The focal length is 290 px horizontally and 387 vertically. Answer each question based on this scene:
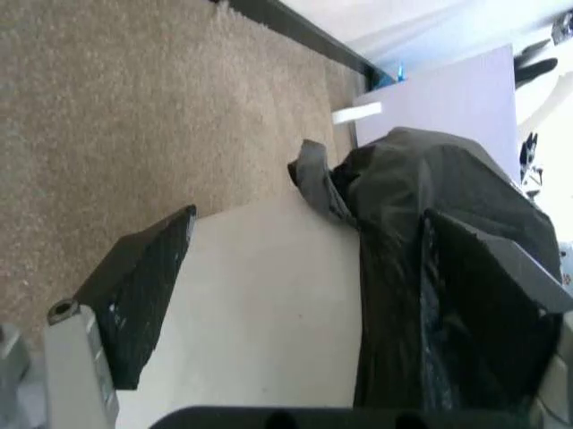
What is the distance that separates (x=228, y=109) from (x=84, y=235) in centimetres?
24.9

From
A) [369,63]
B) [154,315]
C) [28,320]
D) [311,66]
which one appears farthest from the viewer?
[369,63]

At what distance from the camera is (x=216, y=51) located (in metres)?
0.425

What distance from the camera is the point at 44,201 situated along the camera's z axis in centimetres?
23.8

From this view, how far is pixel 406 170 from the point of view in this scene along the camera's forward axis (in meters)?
0.132

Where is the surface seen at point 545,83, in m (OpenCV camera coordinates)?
(1.629, -0.615, 1.742)

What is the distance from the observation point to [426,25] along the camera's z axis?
2.613 feet

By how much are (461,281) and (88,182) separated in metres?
0.300

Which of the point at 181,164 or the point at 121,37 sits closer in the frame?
the point at 121,37

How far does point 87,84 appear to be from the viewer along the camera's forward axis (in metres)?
0.273

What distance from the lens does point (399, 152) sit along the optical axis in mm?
141

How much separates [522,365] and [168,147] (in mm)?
350

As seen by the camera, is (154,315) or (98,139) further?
(98,139)

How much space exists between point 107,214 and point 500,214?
1.015ft

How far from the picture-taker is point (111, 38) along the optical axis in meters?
0.295

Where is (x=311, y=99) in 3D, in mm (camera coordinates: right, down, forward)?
(72, -215, 701)

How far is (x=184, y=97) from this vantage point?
37.3 centimetres

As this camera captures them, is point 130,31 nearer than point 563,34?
Yes

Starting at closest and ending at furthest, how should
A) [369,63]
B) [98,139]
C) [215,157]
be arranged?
[98,139] → [215,157] → [369,63]

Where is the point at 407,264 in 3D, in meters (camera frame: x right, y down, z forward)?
(0.050, 0.014, 0.114)

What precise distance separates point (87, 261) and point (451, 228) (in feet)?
0.942

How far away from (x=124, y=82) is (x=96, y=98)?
35 millimetres

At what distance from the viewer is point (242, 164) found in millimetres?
462
